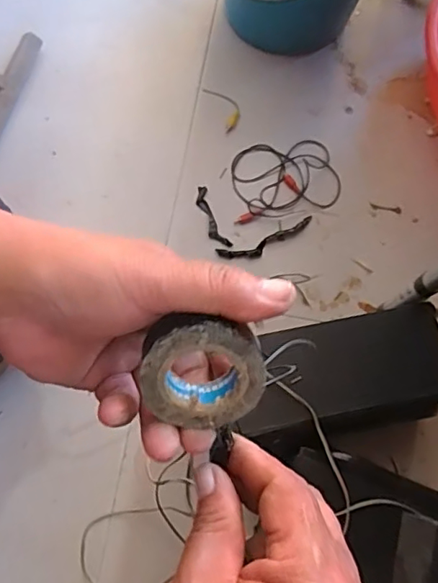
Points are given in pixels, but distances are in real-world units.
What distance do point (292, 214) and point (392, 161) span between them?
17.9 cm

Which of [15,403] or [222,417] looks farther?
[15,403]

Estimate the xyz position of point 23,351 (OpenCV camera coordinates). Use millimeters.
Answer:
(-89, 27, 244)

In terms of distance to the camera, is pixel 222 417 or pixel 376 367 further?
pixel 376 367

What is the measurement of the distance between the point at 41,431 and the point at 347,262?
49.5 cm

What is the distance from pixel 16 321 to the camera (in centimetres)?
23.8

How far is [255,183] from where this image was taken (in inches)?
33.22

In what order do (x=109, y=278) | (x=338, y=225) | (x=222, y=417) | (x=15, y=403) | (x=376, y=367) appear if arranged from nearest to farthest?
(x=109, y=278)
(x=222, y=417)
(x=376, y=367)
(x=15, y=403)
(x=338, y=225)

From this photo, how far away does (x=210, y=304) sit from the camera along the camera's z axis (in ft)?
0.745

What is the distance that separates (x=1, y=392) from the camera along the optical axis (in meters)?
0.737

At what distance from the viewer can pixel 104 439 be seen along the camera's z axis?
2.400 ft

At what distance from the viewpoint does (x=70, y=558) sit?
685mm

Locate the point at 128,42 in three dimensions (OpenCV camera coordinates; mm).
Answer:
(-153, -423, 901)

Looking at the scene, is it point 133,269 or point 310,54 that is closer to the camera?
point 133,269

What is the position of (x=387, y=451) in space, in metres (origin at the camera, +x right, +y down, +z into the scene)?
(0.213, 0.203, 0.727)

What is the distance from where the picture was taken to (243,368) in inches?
9.29

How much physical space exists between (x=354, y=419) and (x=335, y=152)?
0.415 meters

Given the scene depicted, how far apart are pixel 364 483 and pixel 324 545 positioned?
432 mm

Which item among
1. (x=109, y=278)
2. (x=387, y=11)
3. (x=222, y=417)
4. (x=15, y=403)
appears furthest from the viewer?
(x=387, y=11)

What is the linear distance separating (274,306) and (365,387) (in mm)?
460

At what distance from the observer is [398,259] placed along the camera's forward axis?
81.7 centimetres

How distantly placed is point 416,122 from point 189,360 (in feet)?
2.418

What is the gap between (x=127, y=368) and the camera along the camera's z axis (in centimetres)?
27.7
